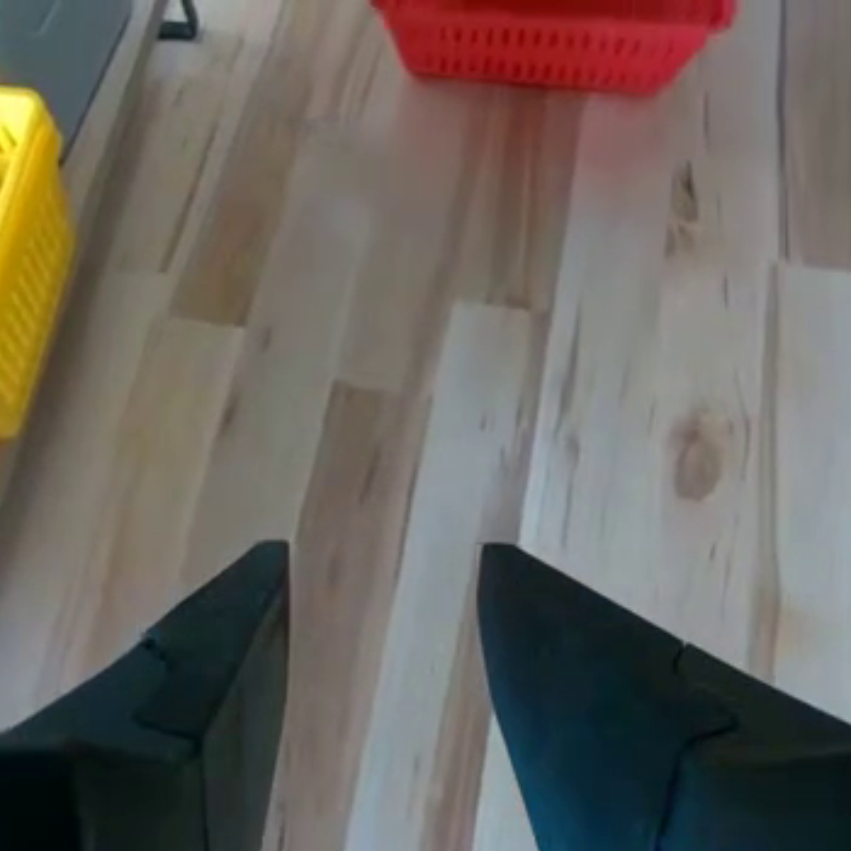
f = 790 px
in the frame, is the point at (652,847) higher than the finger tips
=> no
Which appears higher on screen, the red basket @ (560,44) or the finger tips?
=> the red basket @ (560,44)
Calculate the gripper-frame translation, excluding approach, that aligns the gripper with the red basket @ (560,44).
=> 3.8 inches to the right, then 4.2 inches up
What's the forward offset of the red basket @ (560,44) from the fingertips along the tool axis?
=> around 12.0 inches
